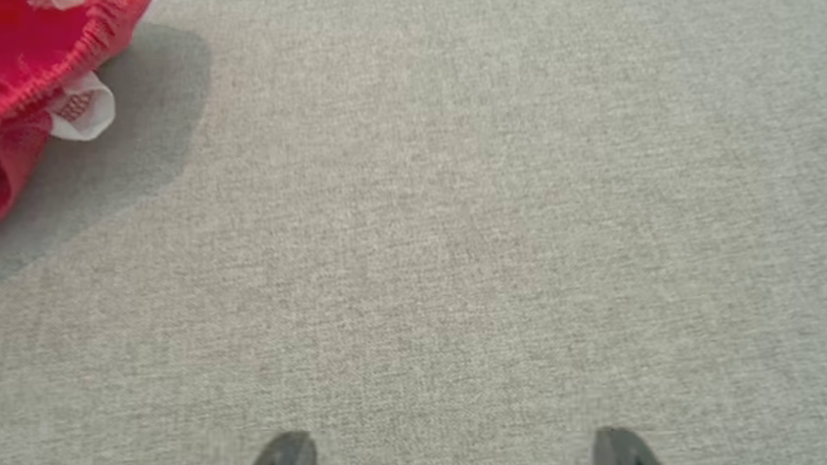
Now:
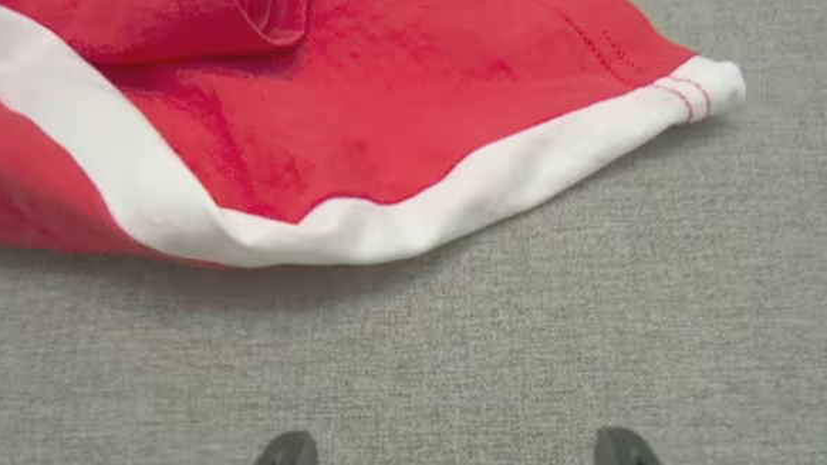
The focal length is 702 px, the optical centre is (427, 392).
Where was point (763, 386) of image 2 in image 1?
[558, 353]
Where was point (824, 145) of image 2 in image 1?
[607, 156]
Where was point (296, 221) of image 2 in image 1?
moved
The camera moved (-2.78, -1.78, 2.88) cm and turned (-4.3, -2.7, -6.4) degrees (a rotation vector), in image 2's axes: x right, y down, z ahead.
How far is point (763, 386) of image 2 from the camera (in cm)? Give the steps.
Same point in image 1: (558, 353)
Lens distortion: small
Without the rotation = (558, 353) rotated by (4.3, 2.7, 6.4) degrees = (600, 316)
Shift in x = 600 - 763 = -163 px
Pixels from centre = 600 - 427 = 173 px
Depth = (focal length × move right - pixels from centre × move ahead) / shift = (702 × (-2.78) - 173 × 2.88) / (-163) = (-1951.56 - 498.24) / (-163) = -2449.8 / (-163) = 15.0 cm
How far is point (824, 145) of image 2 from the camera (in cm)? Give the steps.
Same point in image 1: (607, 156)
Lens distortion: small
Without the rotation = (607, 156) rotated by (4.3, 2.7, 6.4) degrees = (678, 117)
Shift in x = 678 - 824 = -146 px
Pixels from centre = 678 - 427 = 251 px
Depth = (focal length × move right - pixels from centre × move ahead) / shift = (702 × (-2.78) - 251 × 2.88) / (-146) = (-1951.56 - 722.88) / (-146) = -2674.44 / (-146) = 18.3 cm
